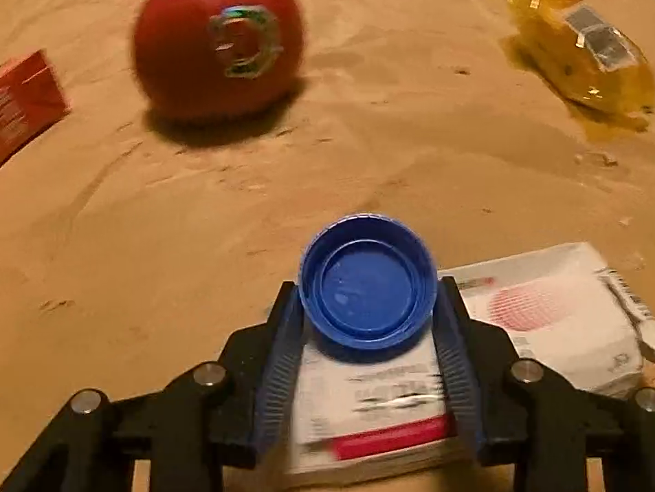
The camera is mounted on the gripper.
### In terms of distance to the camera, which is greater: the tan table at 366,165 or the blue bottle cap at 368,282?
tan table

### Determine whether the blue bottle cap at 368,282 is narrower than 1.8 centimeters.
No.

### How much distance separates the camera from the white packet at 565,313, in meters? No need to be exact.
0.12

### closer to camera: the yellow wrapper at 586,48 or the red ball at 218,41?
red ball

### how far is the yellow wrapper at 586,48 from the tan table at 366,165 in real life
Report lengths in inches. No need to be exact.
5

